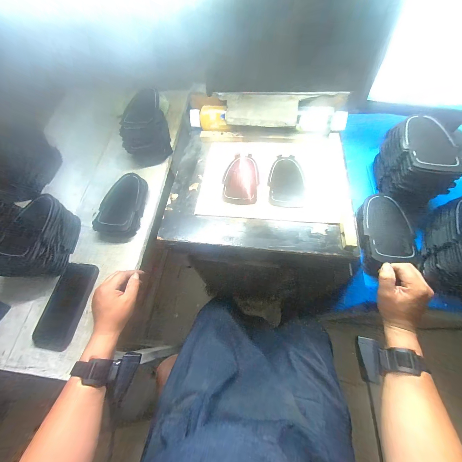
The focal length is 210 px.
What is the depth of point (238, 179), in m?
0.54
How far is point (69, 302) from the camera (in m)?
0.44
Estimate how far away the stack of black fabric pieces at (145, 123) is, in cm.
60.2
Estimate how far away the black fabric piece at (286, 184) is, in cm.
52.7
